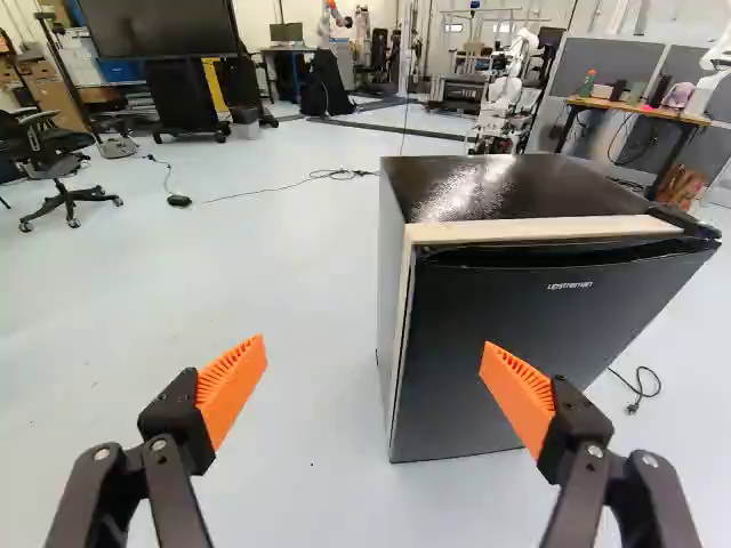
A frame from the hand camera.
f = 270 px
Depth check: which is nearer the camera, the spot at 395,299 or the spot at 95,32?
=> The spot at 395,299
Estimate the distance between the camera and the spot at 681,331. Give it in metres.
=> 1.27 metres
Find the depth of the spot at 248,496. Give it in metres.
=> 0.71 metres
